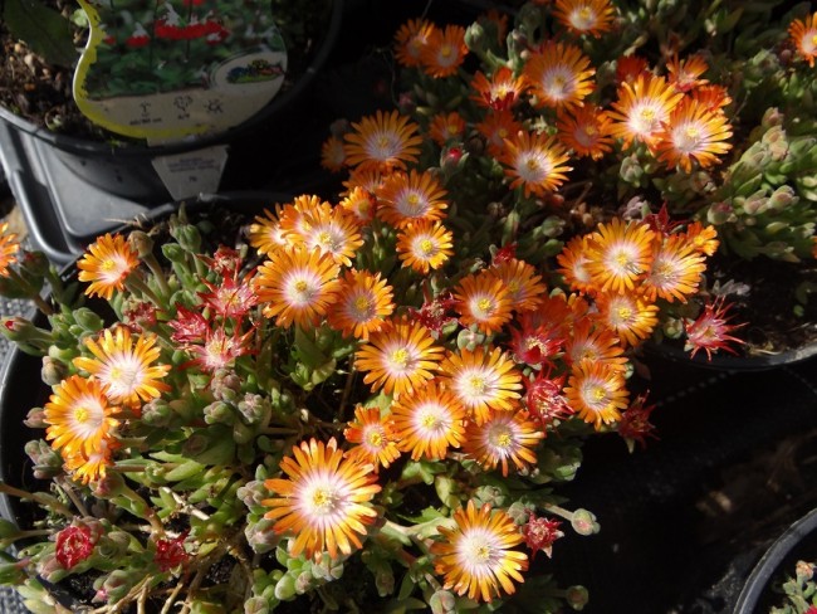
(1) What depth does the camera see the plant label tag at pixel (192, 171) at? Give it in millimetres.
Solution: 472 mm
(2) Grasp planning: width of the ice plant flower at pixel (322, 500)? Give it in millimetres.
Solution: 36 mm
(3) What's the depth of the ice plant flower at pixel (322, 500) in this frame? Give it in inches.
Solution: 13.4 in
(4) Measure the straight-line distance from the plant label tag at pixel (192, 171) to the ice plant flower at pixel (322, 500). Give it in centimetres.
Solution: 18.5 cm
